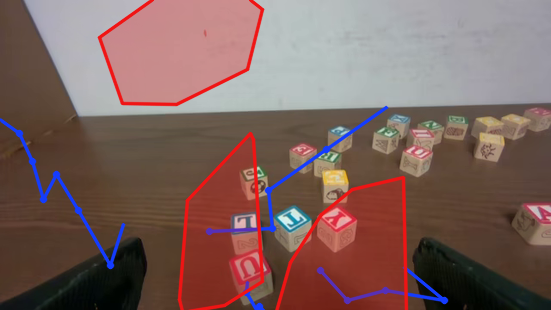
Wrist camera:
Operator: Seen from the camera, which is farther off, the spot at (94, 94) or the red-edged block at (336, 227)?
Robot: the spot at (94, 94)
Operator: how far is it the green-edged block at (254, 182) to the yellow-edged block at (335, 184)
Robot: 101 millimetres
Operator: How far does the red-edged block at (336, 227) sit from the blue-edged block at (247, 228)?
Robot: 89 millimetres
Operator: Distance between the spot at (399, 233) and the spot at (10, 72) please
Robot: 718 millimetres
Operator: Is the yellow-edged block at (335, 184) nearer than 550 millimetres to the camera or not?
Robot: yes
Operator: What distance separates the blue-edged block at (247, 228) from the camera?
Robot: 285 millimetres
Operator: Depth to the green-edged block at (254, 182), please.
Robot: 357 millimetres
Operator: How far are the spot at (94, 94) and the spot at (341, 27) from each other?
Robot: 564 millimetres
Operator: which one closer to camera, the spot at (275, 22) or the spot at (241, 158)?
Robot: the spot at (241, 158)
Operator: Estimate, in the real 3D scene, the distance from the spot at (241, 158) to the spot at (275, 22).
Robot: 275 millimetres
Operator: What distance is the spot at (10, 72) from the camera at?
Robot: 525 millimetres
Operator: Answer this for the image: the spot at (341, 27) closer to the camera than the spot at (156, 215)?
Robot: no
